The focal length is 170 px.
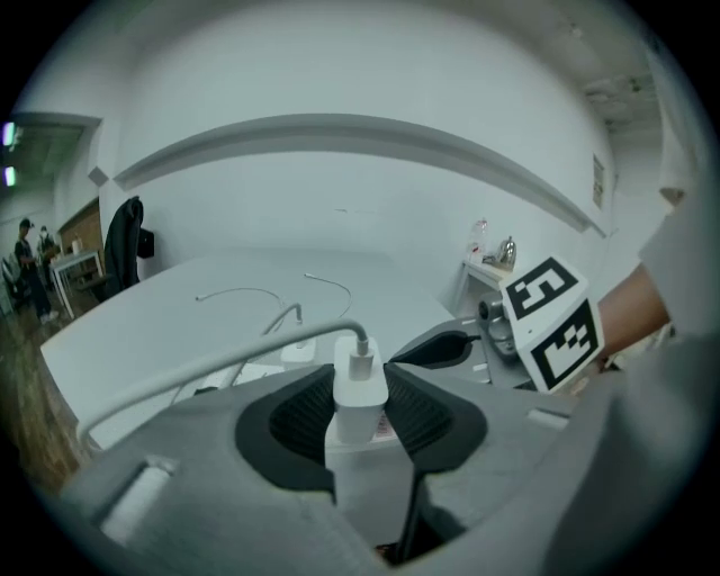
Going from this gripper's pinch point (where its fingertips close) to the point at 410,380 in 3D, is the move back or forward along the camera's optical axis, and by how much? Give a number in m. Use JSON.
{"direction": "back", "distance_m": 0.034}

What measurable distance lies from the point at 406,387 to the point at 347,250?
1020 mm

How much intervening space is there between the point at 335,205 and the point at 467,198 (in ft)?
2.818

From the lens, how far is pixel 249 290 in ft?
1.370

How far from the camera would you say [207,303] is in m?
0.332

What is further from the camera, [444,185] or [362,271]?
[444,185]

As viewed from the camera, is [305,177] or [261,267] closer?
[261,267]

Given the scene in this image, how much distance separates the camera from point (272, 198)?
36.29 inches

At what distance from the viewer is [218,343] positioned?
0.229 meters

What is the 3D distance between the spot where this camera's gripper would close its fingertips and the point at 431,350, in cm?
10.2

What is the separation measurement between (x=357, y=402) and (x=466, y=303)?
1.355 metres

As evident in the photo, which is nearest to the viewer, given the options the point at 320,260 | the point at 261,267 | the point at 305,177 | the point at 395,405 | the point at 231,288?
the point at 395,405

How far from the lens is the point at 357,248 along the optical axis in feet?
3.446

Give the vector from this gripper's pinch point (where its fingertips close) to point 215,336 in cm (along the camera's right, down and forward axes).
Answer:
(-26.4, 3.8, 13.1)

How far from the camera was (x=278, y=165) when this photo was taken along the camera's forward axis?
85.3 centimetres

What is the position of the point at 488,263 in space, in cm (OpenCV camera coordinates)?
(93.4, -15.7, 105.1)

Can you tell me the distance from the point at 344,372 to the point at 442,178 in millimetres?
1201

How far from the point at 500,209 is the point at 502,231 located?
160 millimetres

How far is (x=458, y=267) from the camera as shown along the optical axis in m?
1.109

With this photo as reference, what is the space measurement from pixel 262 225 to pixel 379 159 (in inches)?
32.79

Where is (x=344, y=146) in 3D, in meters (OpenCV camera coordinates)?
(-0.087, -0.813, 0.829)

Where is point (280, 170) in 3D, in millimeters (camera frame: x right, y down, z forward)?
(-482, -702, 864)

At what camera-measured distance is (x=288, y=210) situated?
95.5 cm

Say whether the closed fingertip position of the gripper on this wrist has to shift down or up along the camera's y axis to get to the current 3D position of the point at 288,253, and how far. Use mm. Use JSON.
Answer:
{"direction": "up", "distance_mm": 221}

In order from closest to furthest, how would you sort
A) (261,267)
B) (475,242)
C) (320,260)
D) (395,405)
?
(395,405), (261,267), (320,260), (475,242)

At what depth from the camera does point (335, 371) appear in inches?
3.91
